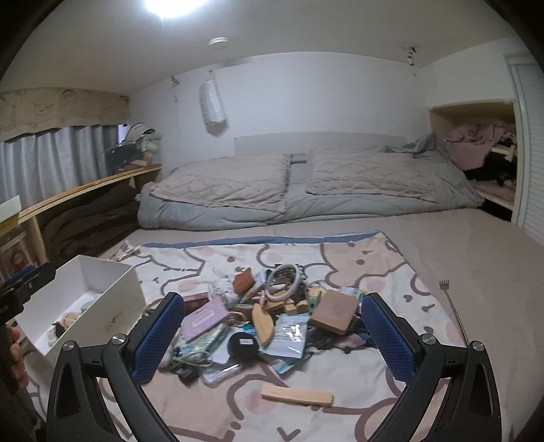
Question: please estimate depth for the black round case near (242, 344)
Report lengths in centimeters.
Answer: 28.9

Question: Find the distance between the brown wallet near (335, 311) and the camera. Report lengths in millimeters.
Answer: 318

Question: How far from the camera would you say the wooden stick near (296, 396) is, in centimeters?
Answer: 21.6

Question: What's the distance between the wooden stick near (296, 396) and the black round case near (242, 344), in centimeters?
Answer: 11.7

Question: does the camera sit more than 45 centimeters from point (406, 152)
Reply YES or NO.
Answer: YES

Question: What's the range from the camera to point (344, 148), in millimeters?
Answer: 1105

